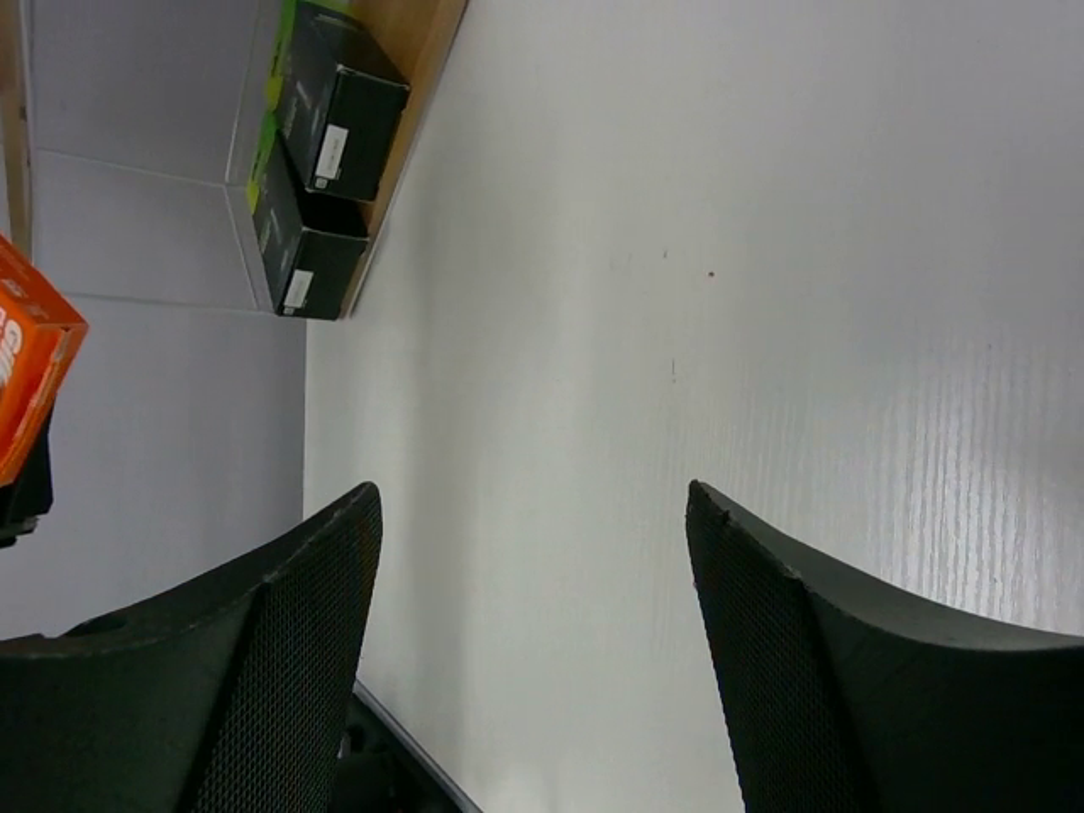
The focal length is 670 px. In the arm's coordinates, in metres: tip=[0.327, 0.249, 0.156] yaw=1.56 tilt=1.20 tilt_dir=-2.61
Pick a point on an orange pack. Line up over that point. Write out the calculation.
Orange pack: pixel (43, 331)
Where the gripper would land: (857, 477)
Offset right in the image ≈ -0.246 m
Offset up in the image ≈ 0.066 m
Image right, in the arm's axes = (cos(yaw), sin(yaw)) = (cos(1.56), sin(1.56)) = (0.011, 1.000)
Image up, in the arm's axes = (-sin(yaw), cos(yaw)) = (-1.000, 0.011)
Move = offset right × image right + offset up × image up = -0.246 × (0.011, 1.000) + 0.066 × (-1.000, 0.011) = (-0.069, -0.245) m
Goal = tip + move = (0.327, 0.249) + (-0.069, -0.245) = (0.258, 0.004) m
Distance to move = √((-0.069)² + (-0.245)²) = 0.255 m
Already lined up (within 0.02 m)? 0.255 ≥ 0.02, so no
